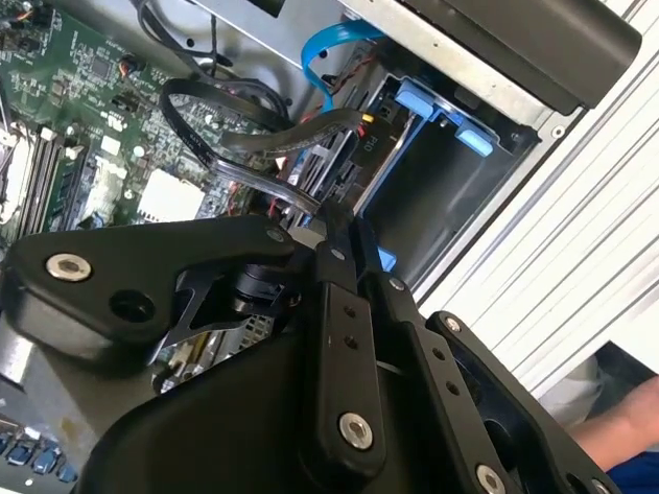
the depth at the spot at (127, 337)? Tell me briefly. Relative to the camera, the spot at (127, 337) sits at a depth of 6.5 centimeters.
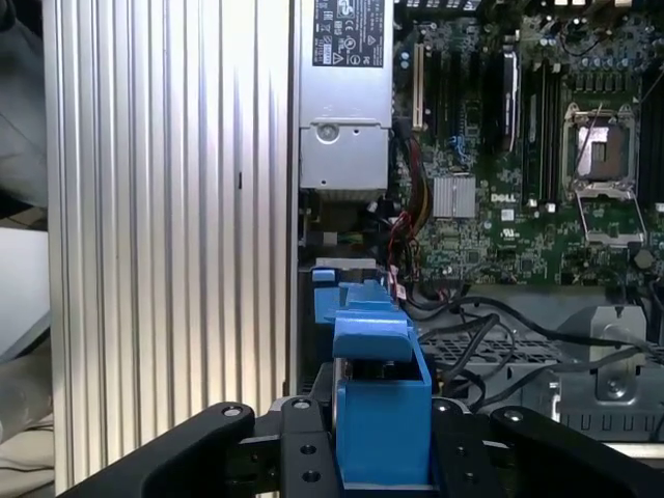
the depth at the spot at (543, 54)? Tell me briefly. Relative to the camera, the spot at (543, 54) sits at a depth of 41.9 centimeters.
